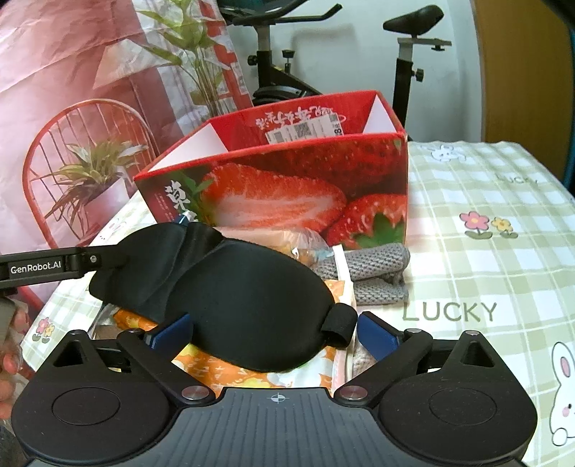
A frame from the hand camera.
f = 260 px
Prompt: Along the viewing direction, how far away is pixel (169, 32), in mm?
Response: 608 mm.

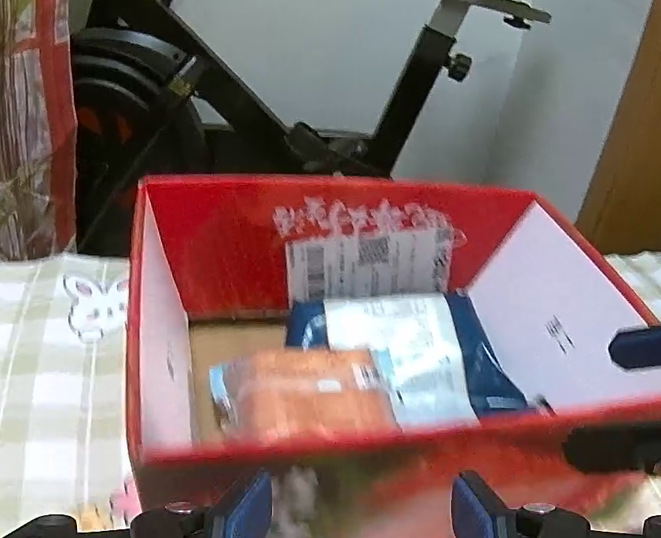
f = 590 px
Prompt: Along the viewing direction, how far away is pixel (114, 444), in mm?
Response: 352 mm.

